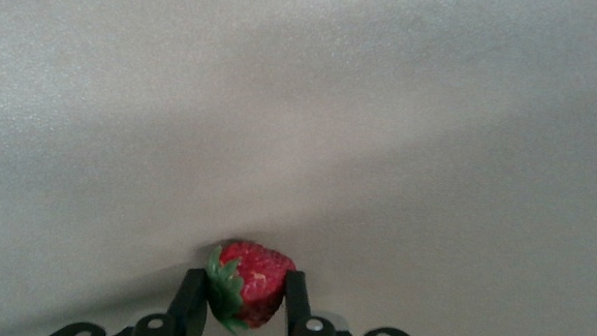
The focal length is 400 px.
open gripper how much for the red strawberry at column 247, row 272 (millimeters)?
29 mm

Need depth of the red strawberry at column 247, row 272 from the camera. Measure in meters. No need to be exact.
0.14 m

